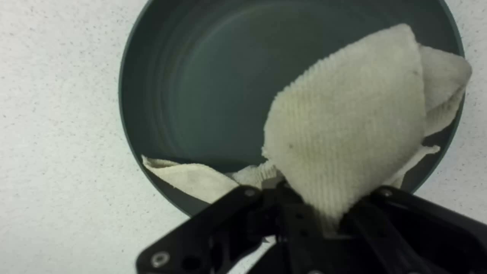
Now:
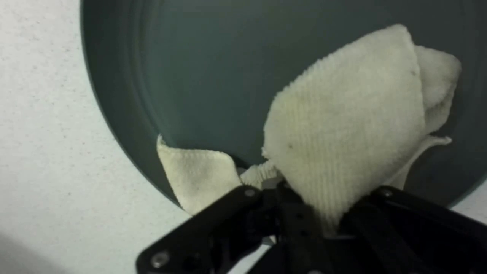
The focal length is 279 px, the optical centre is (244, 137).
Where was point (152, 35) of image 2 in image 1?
[171, 109]
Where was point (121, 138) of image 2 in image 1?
[168, 194]
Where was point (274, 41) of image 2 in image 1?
[267, 89]
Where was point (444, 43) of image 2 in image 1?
hidden
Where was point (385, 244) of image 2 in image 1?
on the gripper
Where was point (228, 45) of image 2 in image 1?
[232, 101]
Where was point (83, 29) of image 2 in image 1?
[123, 124]
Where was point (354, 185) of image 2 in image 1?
moved
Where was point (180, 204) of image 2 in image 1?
hidden
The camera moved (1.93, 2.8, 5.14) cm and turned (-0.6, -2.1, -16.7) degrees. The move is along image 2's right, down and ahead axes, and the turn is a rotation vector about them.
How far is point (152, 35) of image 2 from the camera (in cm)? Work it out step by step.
Same point in image 1: (171, 109)
Lens distortion: small
Without the rotation = (171, 109) rotated by (0.6, 2.1, 16.7) degrees = (193, 88)
Shift in y = 88 - 35 = 53 px
Pixels from centre = 88 - 137 = -49 px
Depth = (focal length * move down - pixels from centre * move ahead) / shift = (279 * 2.8 - (-49) * 5.14) / 53 = (781.2 - (-251.86)) / 53 = 1033.06 / 53 = 19.5 cm
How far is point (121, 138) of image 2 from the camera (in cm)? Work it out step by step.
Same point in image 1: (168, 194)
Lens distortion: small
Without the rotation = (168, 194) rotated by (0.6, 2.1, 16.7) degrees = (166, 168)
Shift in x = 166 - 121 = 45 px
Pixels from centre = 166 - 244 = -78 px
Depth = (focal length * move right - pixels from centre * move ahead) / shift = (279 * 1.93 - (-78) * 5.14) / 45 = (538.47 - (-400.92)) / 45 = 939.39 / 45 = 20.9 cm
